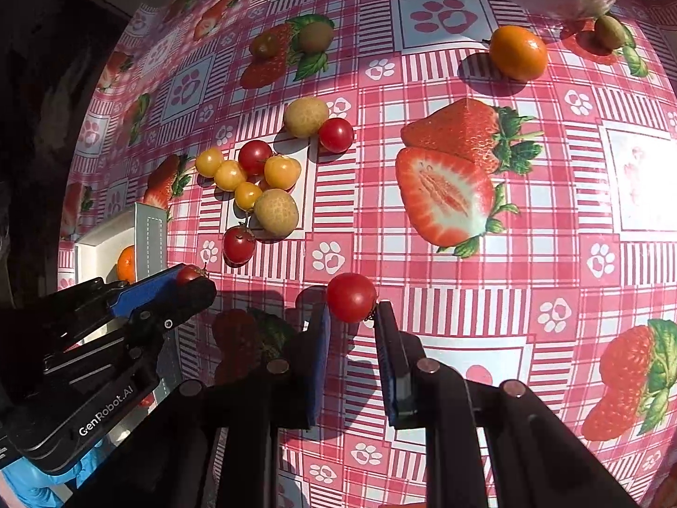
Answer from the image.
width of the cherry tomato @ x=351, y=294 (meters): 0.021
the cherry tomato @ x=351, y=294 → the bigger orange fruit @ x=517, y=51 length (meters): 0.150
